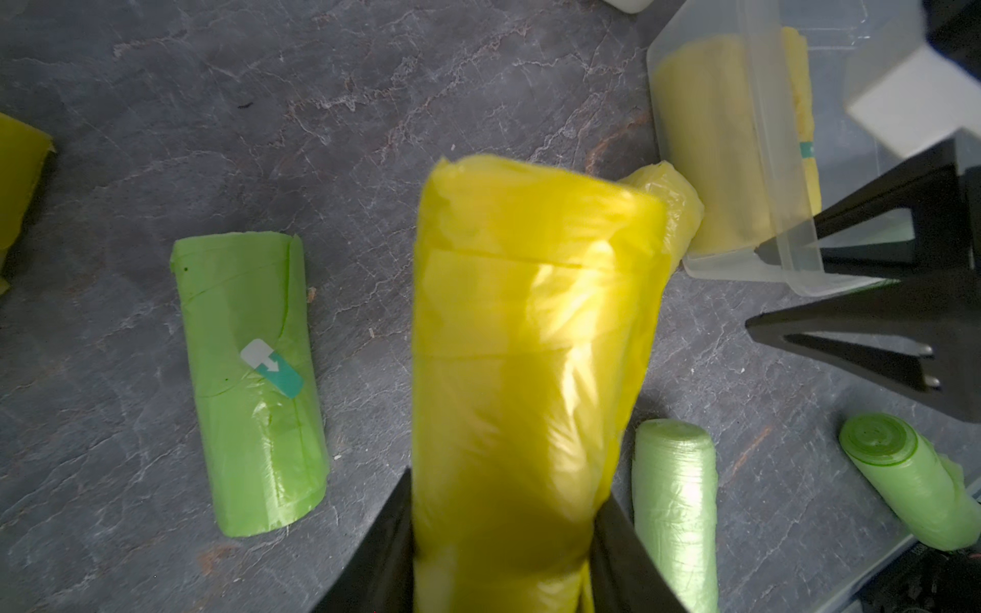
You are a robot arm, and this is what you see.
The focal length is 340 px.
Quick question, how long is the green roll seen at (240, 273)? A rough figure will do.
5 inches
